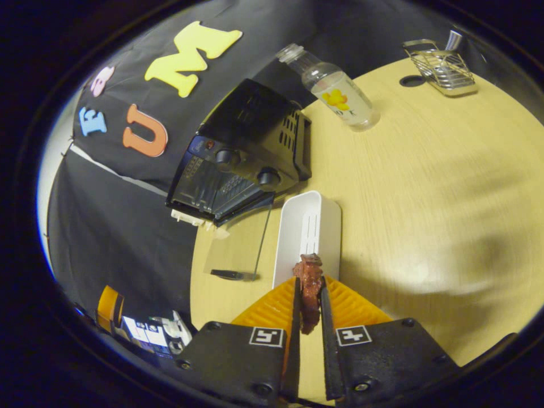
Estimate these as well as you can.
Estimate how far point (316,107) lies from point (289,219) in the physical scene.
0.351 m
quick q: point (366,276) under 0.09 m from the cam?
no
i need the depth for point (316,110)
0.392 m
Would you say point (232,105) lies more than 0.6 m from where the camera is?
no
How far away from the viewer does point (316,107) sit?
0.400 m
